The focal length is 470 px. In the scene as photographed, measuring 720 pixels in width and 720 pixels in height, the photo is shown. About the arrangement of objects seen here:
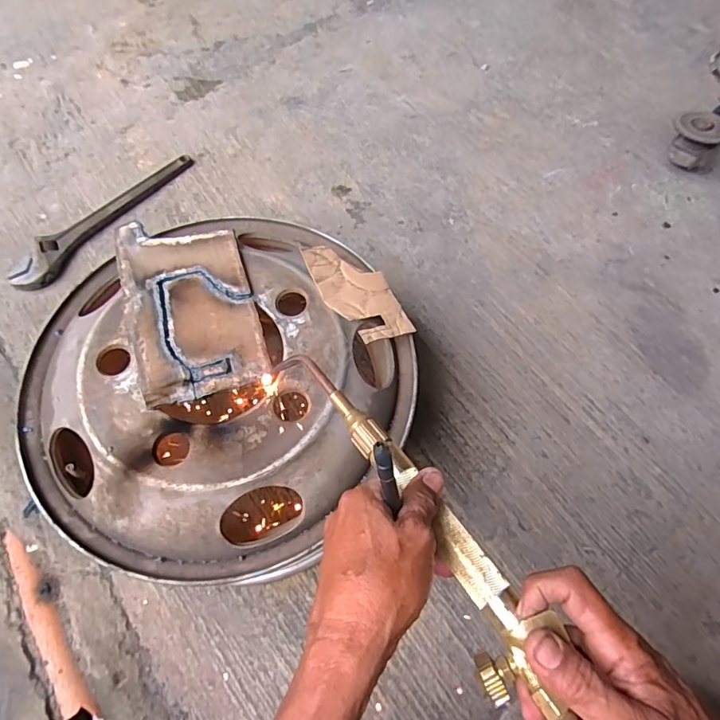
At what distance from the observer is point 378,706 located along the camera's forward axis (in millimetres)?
530

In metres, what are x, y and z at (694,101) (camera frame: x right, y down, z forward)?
(0.725, -0.561, 1.016)

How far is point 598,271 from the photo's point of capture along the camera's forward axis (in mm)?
808

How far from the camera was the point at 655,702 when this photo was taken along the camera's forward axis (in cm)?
23.9

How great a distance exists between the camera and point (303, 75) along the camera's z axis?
1051 millimetres

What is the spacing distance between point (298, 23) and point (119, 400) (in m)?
1.100

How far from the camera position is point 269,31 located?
1.128m

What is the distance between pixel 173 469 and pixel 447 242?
602mm

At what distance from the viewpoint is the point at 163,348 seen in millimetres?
495

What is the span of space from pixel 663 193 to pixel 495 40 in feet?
1.858

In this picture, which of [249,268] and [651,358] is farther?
[651,358]

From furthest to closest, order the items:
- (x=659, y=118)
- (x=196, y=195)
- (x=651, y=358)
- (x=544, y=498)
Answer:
(x=659, y=118)
(x=196, y=195)
(x=651, y=358)
(x=544, y=498)

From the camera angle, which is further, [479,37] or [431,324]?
[479,37]

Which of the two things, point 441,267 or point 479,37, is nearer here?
point 441,267

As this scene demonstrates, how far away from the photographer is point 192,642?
0.562 m

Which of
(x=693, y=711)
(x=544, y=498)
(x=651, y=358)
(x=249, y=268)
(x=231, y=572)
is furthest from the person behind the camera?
(x=651, y=358)

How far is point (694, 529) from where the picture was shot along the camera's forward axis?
2.047 ft

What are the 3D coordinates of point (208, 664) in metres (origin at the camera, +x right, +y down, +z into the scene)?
(-0.179, 0.359, 0.551)

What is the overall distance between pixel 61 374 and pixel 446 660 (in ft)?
1.791

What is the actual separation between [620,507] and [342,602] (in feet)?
1.745

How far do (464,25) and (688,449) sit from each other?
1089 millimetres

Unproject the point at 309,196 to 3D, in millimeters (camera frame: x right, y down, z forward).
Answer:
(-96, -311, 889)

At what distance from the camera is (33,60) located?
109.2cm
